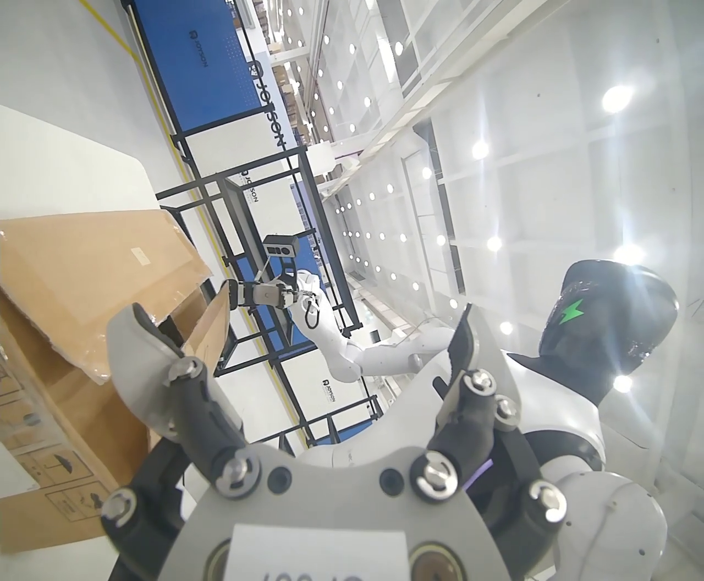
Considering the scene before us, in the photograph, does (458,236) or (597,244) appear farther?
(458,236)

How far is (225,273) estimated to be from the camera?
3.152 metres

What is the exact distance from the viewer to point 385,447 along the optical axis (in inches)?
19.29

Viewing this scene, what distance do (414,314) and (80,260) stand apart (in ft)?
22.049

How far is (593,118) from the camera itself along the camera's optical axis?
117.21 inches

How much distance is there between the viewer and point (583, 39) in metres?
2.707

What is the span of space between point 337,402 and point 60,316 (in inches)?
151.90

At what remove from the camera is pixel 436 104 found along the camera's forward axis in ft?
14.145

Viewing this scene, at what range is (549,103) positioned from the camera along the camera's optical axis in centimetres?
319.3

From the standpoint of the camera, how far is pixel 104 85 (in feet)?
5.531

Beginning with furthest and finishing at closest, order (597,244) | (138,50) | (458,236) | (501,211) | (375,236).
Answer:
(375,236) → (458,236) → (501,211) → (597,244) → (138,50)

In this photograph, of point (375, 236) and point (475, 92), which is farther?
point (375, 236)

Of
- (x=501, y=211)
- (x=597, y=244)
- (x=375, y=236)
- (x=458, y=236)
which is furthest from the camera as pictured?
(x=375, y=236)

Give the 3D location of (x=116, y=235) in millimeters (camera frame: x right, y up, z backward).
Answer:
(-219, 60, -252)

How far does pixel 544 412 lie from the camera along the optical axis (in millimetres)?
375

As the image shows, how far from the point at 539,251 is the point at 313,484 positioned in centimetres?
507.3

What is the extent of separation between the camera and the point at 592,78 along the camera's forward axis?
110.93 inches

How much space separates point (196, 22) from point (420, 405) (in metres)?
3.819

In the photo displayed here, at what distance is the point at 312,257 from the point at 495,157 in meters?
3.308

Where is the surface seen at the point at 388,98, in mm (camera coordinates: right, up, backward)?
(947, 3570, -4656)

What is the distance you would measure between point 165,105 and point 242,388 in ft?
9.683

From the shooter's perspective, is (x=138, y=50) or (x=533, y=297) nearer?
(x=138, y=50)

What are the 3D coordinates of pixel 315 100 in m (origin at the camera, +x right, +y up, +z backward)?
(-0.486, 4.488, -5.919)
